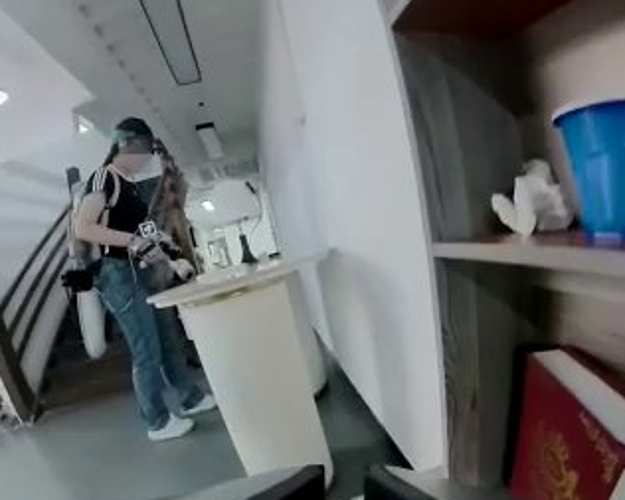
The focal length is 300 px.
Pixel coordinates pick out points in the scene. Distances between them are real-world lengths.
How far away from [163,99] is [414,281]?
3453 mm

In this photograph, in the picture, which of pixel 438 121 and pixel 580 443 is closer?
pixel 580 443

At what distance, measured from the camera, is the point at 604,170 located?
0.399 feet

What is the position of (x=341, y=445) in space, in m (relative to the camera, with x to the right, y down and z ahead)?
(0.106, 0.819, 1.065)

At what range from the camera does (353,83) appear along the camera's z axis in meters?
0.722

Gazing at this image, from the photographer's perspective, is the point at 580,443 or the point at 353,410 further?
the point at 353,410

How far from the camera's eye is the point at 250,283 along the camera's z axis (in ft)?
2.252

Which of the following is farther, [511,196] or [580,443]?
[511,196]

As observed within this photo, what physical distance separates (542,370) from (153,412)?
1951mm

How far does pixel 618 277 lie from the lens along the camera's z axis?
0.573 feet

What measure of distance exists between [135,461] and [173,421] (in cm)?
32.3

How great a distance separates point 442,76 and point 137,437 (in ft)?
7.277

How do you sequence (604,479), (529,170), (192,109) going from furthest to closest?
(192,109) → (529,170) → (604,479)

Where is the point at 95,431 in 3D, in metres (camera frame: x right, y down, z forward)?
(-1.634, 1.199, 1.671)

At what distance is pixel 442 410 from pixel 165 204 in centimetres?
437.5

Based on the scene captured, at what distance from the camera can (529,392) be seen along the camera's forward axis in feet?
0.736

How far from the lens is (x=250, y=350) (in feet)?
2.436

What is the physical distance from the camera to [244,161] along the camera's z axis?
16.445ft

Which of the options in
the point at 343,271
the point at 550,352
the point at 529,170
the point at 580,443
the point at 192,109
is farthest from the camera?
the point at 192,109

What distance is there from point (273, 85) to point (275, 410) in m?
1.945

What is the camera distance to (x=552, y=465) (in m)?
0.162

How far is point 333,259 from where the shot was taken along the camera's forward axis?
1.275 meters

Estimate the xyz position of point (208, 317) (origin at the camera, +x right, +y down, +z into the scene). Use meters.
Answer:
(-0.262, 0.159, 0.719)
